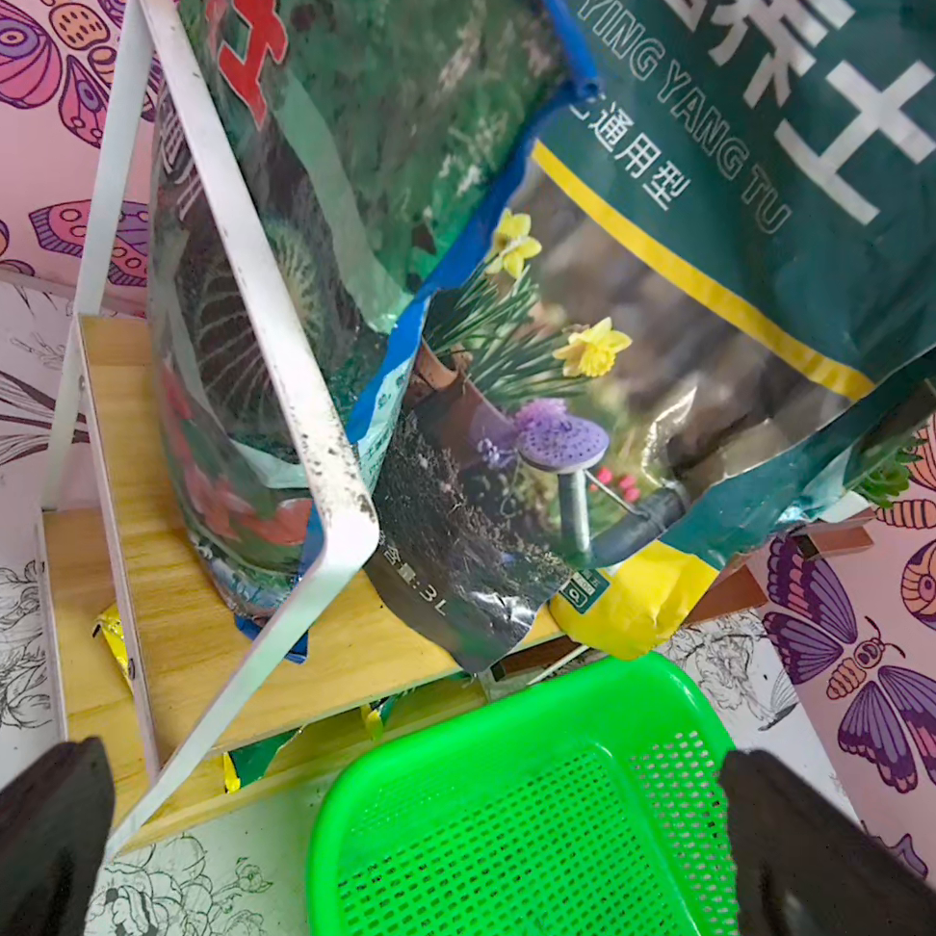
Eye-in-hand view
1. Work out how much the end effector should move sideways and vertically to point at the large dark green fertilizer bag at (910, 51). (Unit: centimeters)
Right 11.4 cm, up 9.1 cm.
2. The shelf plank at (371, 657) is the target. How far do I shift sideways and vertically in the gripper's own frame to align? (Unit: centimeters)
Left 1.9 cm, down 12.8 cm.
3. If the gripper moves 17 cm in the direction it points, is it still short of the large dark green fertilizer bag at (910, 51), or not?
Nope.
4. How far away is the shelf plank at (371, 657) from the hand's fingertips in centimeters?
19.6 cm.
